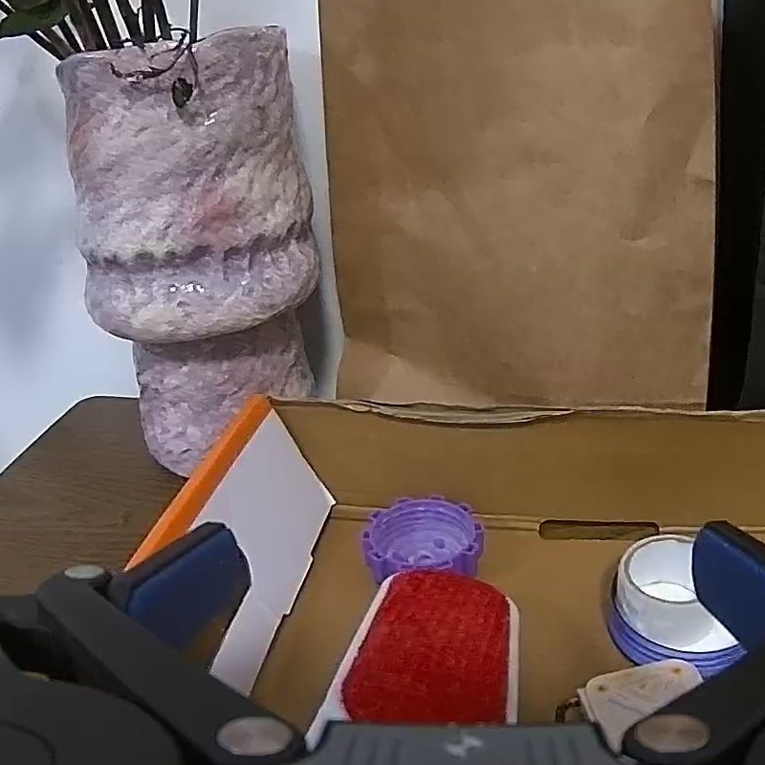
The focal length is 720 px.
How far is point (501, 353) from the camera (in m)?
0.364
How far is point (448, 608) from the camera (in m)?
0.237
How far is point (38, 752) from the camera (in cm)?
4.9
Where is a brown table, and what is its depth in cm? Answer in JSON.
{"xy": [31, 480], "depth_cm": 37.8}
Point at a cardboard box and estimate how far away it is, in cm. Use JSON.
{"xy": [593, 426], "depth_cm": 31.6}
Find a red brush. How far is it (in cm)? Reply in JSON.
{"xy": [427, 646], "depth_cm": 20.8}
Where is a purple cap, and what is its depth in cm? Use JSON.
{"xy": [421, 539], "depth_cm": 30.4}
